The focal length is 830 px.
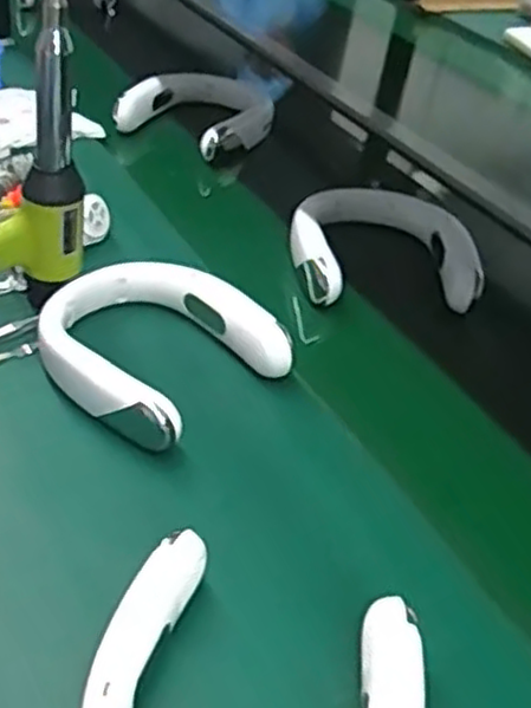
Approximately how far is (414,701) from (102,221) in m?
0.598

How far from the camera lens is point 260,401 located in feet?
2.416

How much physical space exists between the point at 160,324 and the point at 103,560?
263 mm

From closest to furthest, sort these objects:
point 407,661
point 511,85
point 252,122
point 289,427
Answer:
point 407,661, point 289,427, point 252,122, point 511,85

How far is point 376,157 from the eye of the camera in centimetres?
212.1

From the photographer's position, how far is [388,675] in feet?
1.664

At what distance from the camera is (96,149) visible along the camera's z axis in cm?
110.6

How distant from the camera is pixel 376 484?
69.4cm

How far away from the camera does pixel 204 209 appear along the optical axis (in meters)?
1.126

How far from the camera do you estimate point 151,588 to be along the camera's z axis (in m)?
0.520

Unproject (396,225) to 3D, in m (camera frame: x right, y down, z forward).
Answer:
(0.156, -0.160, 1.054)

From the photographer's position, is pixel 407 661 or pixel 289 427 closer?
pixel 407 661

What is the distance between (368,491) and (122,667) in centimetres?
27.8

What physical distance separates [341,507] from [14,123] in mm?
735

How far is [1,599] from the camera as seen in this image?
0.558 metres

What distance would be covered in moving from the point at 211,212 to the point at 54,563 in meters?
0.644

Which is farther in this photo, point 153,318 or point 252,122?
point 252,122

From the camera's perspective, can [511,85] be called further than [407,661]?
Yes

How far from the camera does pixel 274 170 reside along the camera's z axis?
7.098 ft

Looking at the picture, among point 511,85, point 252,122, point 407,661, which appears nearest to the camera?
point 407,661

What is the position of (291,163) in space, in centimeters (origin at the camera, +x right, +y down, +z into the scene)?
(5.8, -49.6, 217.3)

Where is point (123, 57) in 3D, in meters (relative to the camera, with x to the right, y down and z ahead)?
(-0.375, -0.775, 2.115)

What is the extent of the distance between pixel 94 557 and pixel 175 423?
4.84 inches
